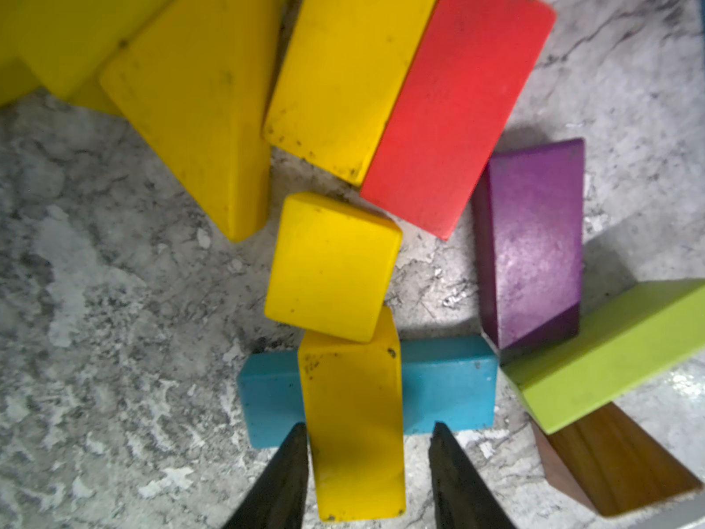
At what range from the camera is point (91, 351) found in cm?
11.1

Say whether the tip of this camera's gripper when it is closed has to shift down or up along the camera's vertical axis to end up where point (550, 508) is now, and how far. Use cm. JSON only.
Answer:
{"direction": "down", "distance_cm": 5.5}

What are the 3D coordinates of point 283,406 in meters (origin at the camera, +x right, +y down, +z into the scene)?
(-0.023, 0.045, 0.100)

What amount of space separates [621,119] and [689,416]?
12.3 centimetres

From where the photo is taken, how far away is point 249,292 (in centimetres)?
10.5

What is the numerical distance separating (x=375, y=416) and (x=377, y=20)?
0.310ft

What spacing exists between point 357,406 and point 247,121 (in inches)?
2.89

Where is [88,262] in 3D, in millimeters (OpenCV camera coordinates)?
(-88, -1, 102)

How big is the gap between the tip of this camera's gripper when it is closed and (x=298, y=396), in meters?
0.025

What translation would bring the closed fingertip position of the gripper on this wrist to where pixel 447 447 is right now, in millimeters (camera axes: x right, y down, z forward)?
(22, -5, -15)

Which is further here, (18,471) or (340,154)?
(18,471)

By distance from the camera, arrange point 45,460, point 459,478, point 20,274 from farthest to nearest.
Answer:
point 45,460
point 20,274
point 459,478

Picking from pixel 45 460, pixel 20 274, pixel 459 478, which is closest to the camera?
pixel 459 478

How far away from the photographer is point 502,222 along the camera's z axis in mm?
84

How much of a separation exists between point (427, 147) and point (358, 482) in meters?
0.093

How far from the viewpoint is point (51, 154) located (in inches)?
3.67

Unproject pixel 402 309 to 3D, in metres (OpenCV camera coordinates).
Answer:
(0.019, 0.015, 0.106)

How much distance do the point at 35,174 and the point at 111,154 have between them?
25 millimetres

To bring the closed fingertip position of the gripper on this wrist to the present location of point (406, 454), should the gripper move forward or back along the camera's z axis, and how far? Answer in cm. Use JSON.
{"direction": "forward", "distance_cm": 3.0}

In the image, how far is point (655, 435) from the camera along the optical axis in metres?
0.122

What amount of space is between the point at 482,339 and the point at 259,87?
9.9cm

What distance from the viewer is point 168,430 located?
0.397ft

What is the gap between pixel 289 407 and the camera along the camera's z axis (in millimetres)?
99

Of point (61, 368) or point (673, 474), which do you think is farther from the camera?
point (61, 368)

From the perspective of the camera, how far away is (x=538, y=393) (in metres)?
0.084

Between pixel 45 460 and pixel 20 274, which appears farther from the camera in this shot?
pixel 45 460

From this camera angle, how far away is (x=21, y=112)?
0.297 ft
